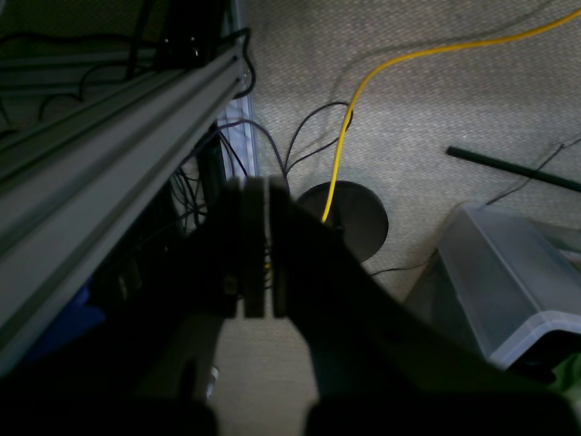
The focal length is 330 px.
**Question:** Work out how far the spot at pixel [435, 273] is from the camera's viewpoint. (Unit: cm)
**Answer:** Approximately 81.5 centimetres.

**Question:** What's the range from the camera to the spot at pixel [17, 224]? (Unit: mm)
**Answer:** The camera is 128 millimetres from the spot at pixel [17, 224].

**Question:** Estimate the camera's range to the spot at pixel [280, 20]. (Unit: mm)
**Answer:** I'd estimate 567 millimetres.

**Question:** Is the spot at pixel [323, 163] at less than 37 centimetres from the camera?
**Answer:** nope

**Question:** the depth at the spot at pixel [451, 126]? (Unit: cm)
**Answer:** 65.6 centimetres, roughly.

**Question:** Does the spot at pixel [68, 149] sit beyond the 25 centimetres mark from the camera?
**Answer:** nope

